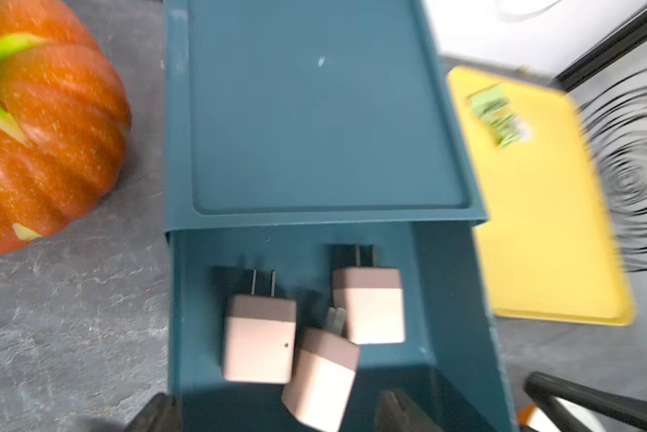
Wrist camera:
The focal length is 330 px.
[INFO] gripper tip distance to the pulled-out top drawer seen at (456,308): 17.4cm.
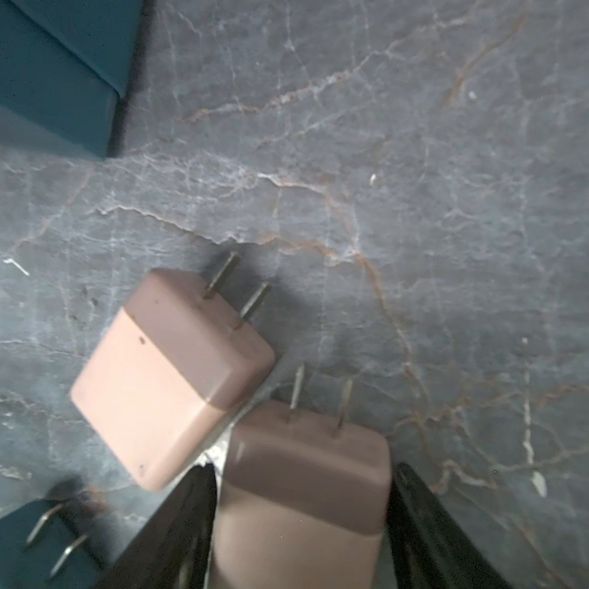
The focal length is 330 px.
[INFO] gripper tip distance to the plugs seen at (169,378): 4.7cm.
